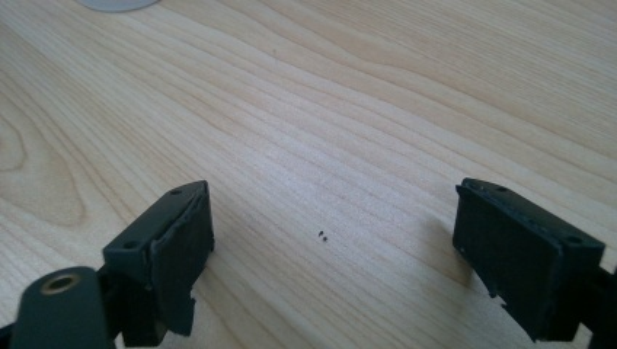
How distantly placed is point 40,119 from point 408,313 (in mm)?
156

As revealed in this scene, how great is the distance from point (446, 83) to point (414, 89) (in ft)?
0.05

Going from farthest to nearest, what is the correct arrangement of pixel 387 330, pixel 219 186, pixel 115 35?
pixel 115 35, pixel 219 186, pixel 387 330

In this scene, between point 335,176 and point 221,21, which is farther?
point 221,21

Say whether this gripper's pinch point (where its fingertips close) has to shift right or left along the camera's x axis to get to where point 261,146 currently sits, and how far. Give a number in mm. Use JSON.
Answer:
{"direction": "left", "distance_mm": 27}

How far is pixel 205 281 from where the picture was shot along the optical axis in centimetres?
9.7

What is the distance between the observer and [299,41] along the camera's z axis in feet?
0.49

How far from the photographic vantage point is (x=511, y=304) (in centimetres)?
7.0

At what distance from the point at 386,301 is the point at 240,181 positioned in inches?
2.47

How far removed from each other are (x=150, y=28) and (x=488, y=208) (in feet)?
0.54

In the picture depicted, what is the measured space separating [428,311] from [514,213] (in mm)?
41

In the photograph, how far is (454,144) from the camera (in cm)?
12.2

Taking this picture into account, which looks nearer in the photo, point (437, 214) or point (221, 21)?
point (437, 214)

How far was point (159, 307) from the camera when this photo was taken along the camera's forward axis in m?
0.06

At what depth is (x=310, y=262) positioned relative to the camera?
0.326 feet

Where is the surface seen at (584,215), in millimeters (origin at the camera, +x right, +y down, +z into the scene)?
(96, 14, 109)

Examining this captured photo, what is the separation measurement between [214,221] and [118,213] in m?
0.03

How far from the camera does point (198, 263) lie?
3.12 inches

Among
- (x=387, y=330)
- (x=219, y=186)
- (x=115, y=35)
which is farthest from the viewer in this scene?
(x=115, y=35)

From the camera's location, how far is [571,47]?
14.9 cm

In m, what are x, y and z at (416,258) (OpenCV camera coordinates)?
(0.035, 0.026, 0.100)

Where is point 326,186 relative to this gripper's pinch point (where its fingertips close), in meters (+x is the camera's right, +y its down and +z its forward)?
(-0.002, -0.004, 0.000)

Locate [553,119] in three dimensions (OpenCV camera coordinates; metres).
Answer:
(0.101, -0.023, 0.128)

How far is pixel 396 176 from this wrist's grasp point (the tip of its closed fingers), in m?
0.03

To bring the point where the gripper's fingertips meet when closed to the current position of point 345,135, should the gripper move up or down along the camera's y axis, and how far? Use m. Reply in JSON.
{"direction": "up", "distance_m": 0.024}

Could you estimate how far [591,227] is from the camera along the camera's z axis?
107mm

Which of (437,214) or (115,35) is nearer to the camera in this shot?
(437,214)
